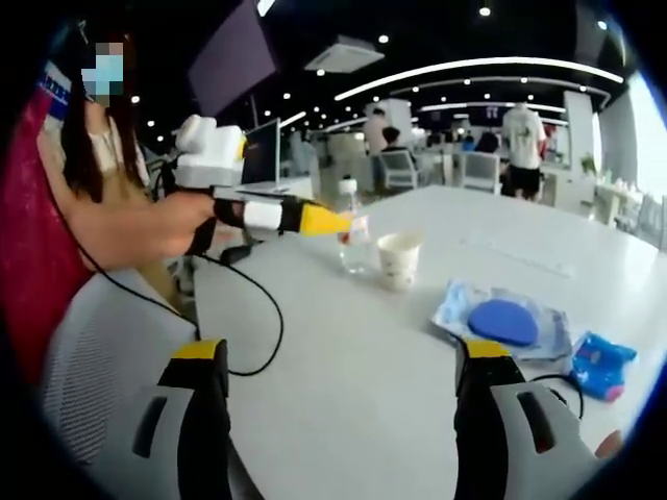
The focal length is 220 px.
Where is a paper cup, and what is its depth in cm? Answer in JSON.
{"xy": [401, 255], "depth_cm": 32.2}
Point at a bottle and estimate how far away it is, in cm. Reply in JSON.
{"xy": [355, 242], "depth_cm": 40.1}
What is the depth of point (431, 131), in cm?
303.2
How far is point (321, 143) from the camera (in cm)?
492.1
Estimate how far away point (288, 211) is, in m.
0.192
